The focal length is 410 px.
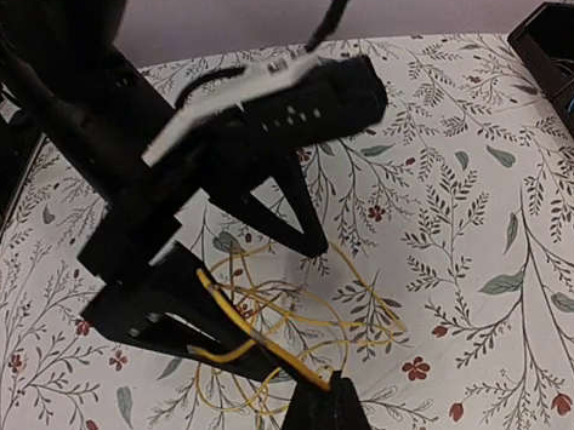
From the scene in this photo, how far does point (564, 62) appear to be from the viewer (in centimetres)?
40.2

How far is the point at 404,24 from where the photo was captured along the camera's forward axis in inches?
20.63

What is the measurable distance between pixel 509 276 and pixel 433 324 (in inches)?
2.75

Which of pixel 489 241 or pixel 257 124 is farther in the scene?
pixel 489 241

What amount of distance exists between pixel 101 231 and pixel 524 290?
274 millimetres

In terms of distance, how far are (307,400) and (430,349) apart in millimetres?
200

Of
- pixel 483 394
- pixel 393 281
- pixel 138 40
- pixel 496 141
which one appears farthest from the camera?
pixel 138 40

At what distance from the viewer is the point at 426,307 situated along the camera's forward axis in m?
0.272

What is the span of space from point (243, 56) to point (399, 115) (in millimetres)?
217

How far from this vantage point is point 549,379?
0.733 ft

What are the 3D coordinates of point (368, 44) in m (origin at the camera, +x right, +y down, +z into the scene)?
(0.098, -0.209, 0.469)

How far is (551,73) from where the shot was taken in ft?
1.111

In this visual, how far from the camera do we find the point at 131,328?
6.39 inches

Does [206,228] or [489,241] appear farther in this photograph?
[206,228]

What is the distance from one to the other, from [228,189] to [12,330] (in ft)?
0.857

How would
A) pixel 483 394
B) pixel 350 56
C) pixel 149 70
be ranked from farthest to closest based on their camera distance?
pixel 149 70 > pixel 350 56 > pixel 483 394

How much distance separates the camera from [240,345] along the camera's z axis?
6.48 inches

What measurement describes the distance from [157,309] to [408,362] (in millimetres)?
175

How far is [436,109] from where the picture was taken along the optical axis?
0.385 meters

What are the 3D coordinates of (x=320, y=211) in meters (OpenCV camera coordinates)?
(0.027, -0.003, 0.332)

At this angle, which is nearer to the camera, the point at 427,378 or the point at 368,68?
the point at 368,68

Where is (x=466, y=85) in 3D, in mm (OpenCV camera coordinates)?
(193, -138, 401)

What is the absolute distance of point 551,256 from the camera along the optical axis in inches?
10.81
